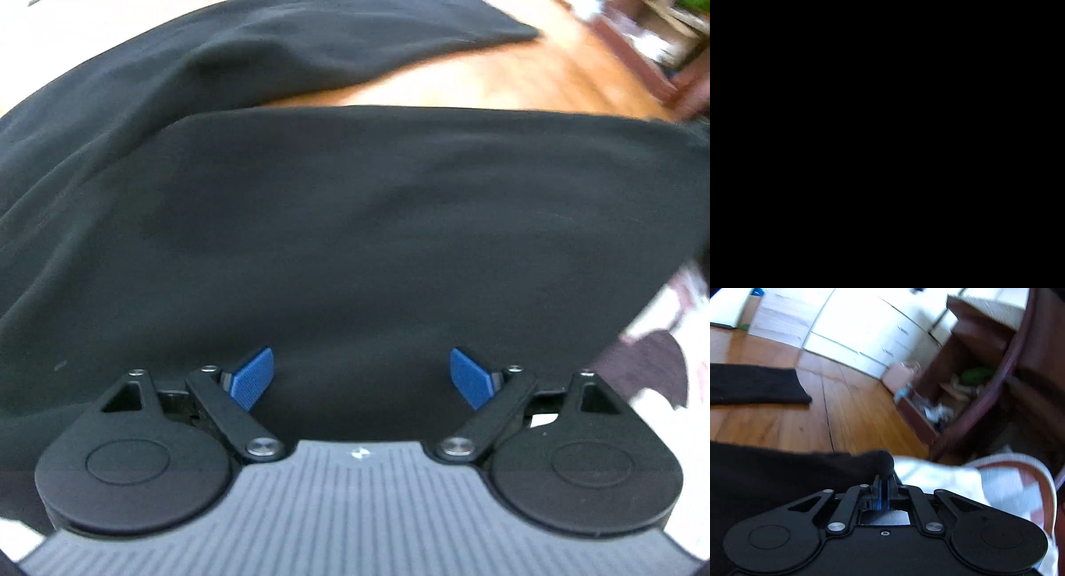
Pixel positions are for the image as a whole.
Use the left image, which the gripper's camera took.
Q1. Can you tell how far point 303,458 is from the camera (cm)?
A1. Approximately 6.0cm

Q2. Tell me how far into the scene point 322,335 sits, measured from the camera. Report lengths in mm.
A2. Approximately 169mm

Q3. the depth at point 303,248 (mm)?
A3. Approximately 182mm

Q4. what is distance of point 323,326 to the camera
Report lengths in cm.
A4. Approximately 17.0cm

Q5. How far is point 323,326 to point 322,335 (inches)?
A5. Approximately 0.2in

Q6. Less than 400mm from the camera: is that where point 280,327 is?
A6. Yes

